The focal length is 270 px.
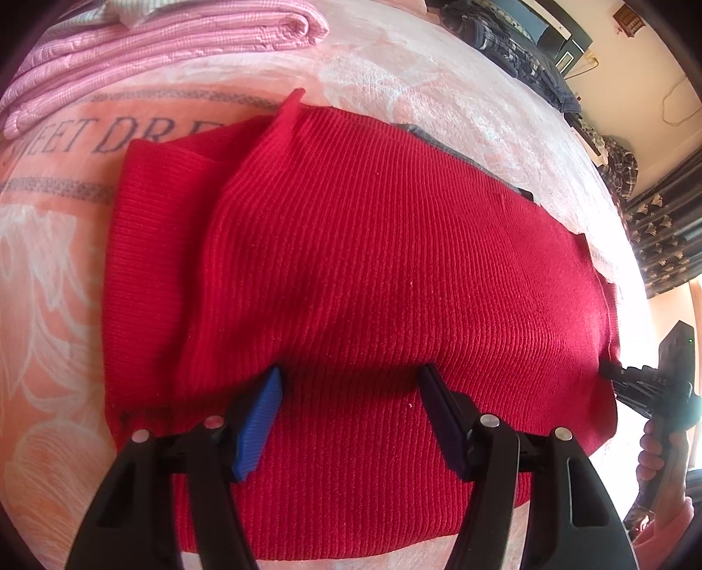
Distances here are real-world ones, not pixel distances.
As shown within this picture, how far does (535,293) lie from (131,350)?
9.54 inches

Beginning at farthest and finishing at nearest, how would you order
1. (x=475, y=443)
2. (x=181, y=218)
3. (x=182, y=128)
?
(x=182, y=128) → (x=181, y=218) → (x=475, y=443)

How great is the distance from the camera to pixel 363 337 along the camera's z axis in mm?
115

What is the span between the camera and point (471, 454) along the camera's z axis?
0.211 ft

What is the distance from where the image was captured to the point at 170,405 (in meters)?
0.092

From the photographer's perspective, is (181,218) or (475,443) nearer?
(475,443)

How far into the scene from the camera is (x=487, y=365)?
0.128 meters

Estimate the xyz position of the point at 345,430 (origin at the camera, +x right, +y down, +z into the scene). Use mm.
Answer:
(-2, 59, 110)

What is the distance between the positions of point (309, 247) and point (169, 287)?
0.069m

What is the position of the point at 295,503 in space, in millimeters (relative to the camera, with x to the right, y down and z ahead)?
(-25, 93, 94)

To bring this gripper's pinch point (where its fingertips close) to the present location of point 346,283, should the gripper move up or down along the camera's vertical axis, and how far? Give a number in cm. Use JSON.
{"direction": "up", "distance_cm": 4.1}

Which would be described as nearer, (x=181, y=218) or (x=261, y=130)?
(x=181, y=218)

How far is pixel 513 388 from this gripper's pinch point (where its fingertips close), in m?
0.101

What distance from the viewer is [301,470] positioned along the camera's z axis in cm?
10.0

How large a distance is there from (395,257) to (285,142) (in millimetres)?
96

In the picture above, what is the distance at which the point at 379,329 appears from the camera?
0.117 meters

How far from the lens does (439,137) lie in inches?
8.30

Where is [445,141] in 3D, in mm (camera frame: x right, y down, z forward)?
(89, -147, 211)

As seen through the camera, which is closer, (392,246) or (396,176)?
(392,246)

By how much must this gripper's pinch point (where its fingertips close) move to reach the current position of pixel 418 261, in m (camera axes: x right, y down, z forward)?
(0.036, -0.054, 0.006)

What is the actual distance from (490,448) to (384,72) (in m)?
0.351

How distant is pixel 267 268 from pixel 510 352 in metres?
0.135

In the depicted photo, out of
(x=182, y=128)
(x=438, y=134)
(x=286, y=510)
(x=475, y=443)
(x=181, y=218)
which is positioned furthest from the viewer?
(x=438, y=134)

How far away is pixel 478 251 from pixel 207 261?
152 millimetres

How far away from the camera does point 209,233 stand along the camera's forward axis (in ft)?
0.360

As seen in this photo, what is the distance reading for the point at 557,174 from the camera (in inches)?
12.68

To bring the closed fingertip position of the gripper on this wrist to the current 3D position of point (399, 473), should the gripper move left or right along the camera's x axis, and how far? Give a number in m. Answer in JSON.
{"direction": "right", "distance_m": 0.024}
